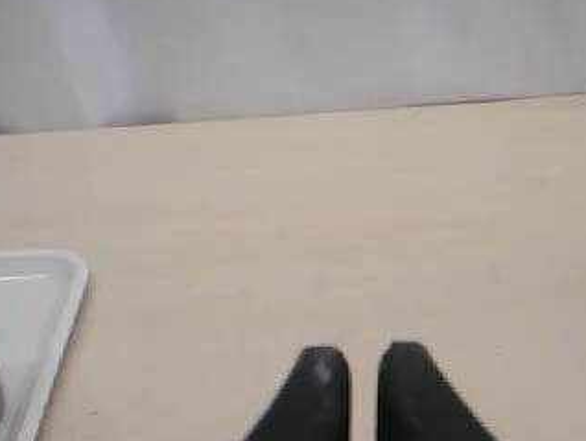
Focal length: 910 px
the surface at (54, 214) depth (from camera): 54.3 centimeters
the surface at (93, 179) z-depth: 57.7 centimeters
depth to the surface at (238, 87): 61.5 centimeters
farther item, the surface at (168, 233) vs the surface at (376, 143): the surface at (376, 143)
the surface at (378, 126) distance from lens: 61.8 centimeters
the surface at (2, 331) distance from viewpoint: 44.7 centimeters
3D dist the surface at (168, 233) to the surface at (93, 179): 8.8 centimeters
